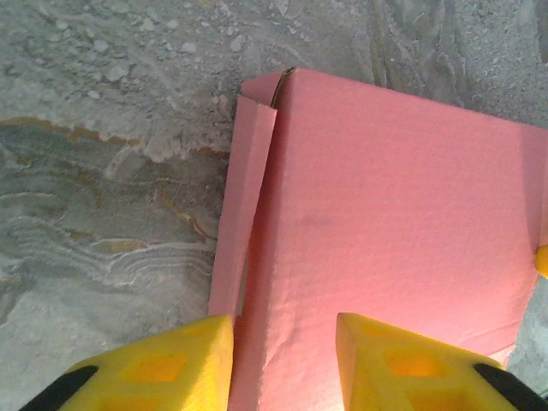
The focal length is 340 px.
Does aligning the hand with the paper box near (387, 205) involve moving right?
Yes
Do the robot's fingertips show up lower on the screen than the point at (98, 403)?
No
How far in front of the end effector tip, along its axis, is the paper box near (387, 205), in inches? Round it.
2in
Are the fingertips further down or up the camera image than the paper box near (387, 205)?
Down
